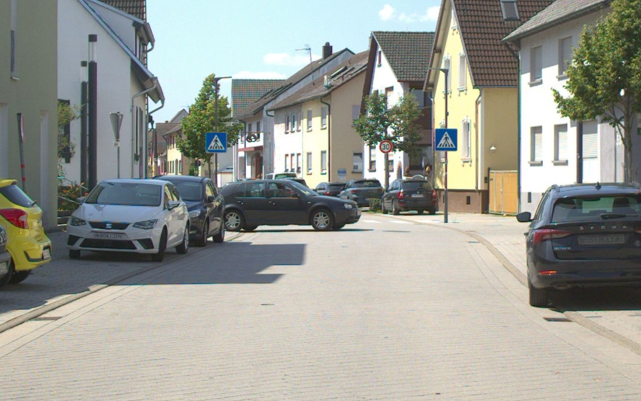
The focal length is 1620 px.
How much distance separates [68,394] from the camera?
11.1m

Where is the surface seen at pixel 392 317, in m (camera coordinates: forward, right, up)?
(17.73, 0.78, -1.27)

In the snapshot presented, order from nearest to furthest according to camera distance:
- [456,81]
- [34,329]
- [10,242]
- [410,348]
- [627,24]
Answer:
[410,348], [34,329], [10,242], [627,24], [456,81]

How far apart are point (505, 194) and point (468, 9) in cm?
914

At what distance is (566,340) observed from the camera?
1557cm

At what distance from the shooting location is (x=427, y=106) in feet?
238

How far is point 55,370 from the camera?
1255cm

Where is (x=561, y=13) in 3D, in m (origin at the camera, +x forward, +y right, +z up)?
(59.05, 8.76, 6.77)

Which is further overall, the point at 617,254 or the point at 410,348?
the point at 617,254

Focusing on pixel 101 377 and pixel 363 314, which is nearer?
pixel 101 377

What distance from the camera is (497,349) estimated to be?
1437 centimetres

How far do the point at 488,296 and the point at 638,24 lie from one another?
71.9 ft

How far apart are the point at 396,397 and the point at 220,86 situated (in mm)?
55706

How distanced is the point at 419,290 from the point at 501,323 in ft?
13.7

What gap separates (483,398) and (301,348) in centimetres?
331

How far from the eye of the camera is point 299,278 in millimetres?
23946

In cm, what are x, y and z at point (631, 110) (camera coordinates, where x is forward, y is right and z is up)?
(4862, 932, 269)

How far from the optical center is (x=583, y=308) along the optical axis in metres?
19.3

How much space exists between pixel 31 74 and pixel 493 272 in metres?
13.1

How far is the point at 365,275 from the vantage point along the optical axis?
82.5ft

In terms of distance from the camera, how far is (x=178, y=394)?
11105 millimetres

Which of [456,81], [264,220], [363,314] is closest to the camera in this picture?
[363,314]
